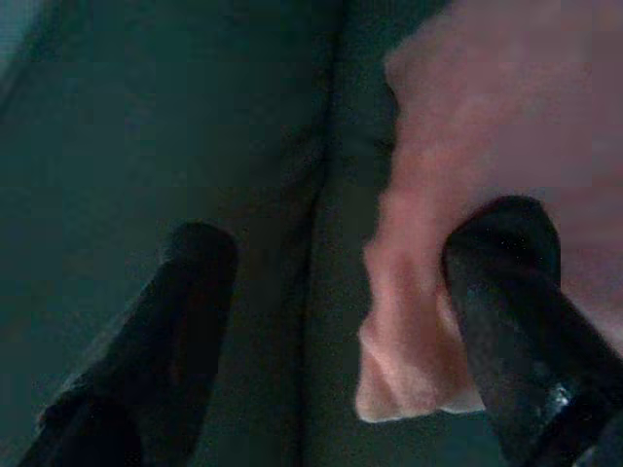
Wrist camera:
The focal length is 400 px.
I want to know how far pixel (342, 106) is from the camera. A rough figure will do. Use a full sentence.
Pixel (342, 106) is at a depth of 11 inches.
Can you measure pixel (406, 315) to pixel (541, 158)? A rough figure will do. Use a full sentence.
From pixel (406, 315) to pixel (541, 158) it is 2 inches.
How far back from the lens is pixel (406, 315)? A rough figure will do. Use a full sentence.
Judging by eye, pixel (406, 315) is 4 inches from the camera.
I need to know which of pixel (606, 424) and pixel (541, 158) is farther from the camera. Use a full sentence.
Between pixel (606, 424) and pixel (541, 158), the object deeper in the scene is pixel (541, 158).
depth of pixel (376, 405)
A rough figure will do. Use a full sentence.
Pixel (376, 405) sits 4 inches from the camera.
